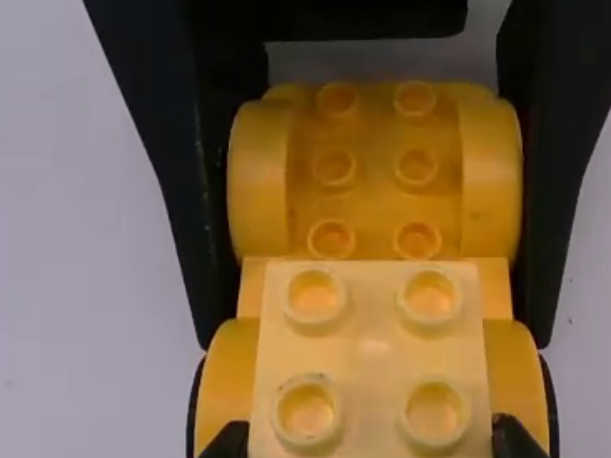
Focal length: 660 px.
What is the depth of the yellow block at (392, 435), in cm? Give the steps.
Real size ≈ 3.2 cm
Endpoints: (251, 435), (489, 435)
Size in the image = 489 - 251 = 238 px
Distance = focal length × real size / size in the image = 660 × 3.2 / 238 = 8.9 cm
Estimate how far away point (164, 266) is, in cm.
15.1
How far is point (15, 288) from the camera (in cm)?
14.9
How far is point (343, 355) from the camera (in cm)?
9.2
